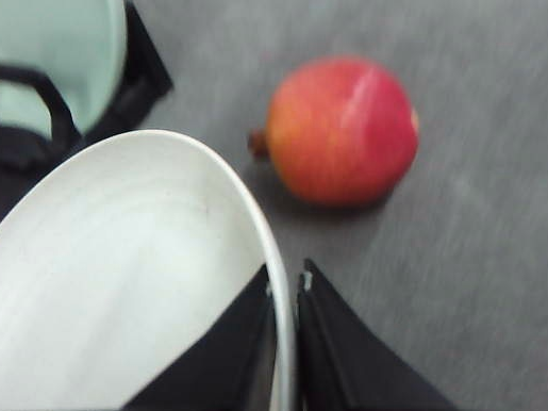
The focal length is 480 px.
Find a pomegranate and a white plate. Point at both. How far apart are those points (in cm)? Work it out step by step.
Pomegranate: pixel (339, 137), depth ≈ 22.3 cm
White plate: pixel (112, 267), depth ≈ 18.4 cm
Difference in the image plane ≈ 10.4 cm
Depth difference = 22.3 − 18.4 = 3.9 cm
Distance = √(difference in the image plane² + depth difference²) = √(10.4² + 3.9²) = 11.1 cm
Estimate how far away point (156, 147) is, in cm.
16.3
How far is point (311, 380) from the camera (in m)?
0.09
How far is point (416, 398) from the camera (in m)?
0.07
